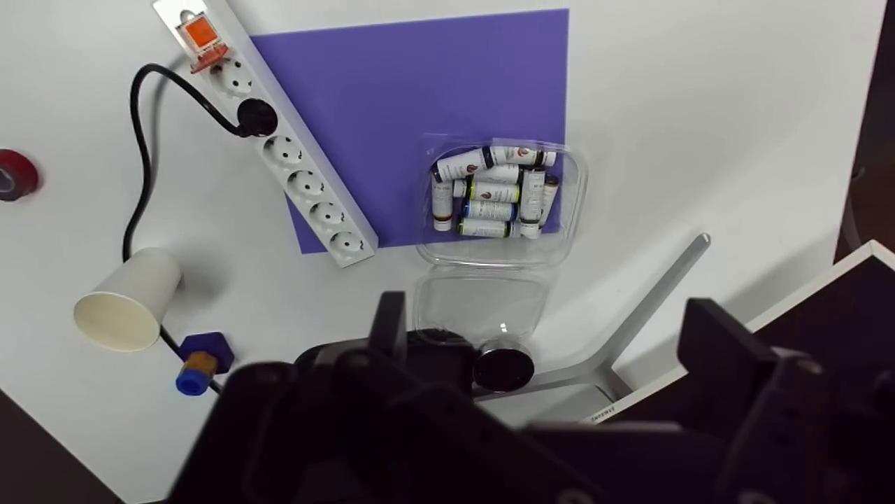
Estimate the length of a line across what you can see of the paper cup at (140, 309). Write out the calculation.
Actual size ≈ 8.3 cm
Edge pixels: (111, 274), (159, 332)
Apparent size = sqrt((159 - 111)^2 + (332 - 274)^2) = 75 px
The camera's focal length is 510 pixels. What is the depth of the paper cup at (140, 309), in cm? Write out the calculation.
Depth = focal length * actual size / apparent size = 510 * 8.3 / 75 = 56.4 cm
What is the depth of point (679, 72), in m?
0.550
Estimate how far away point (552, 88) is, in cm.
55.4
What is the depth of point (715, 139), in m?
0.595
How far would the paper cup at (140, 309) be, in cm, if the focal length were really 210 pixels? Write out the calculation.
Depth = focal length * actual size / apparent size = 210 * 8.3 / 75 = 23.2 cm
